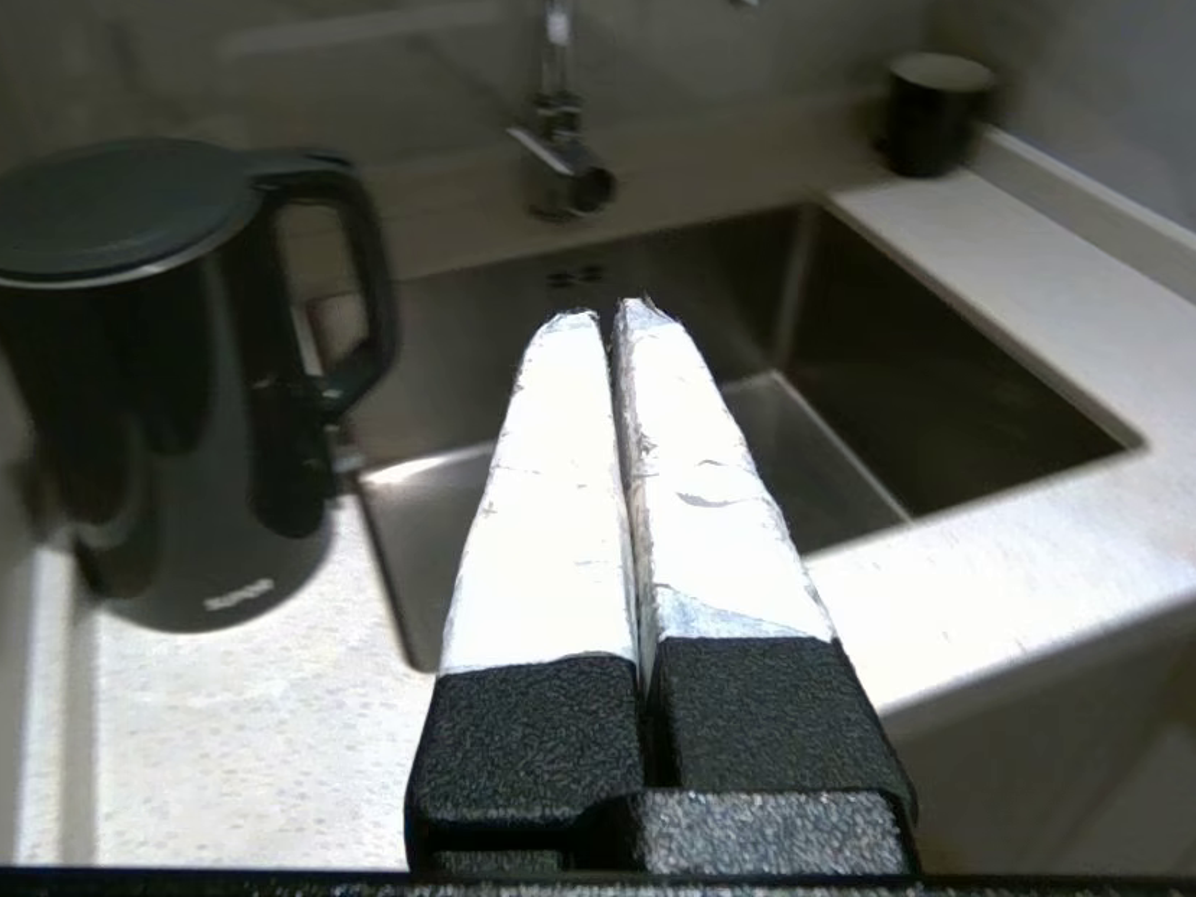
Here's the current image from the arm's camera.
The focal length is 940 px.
Prompt: If someone said the black electric kettle is to the right of the handle in this photo, would they be wrong?
Response: yes

Prompt: If the robot exchanged the positions of the black electric kettle and the handle, would the black electric kettle appear on the left or right of the handle?
Response: right

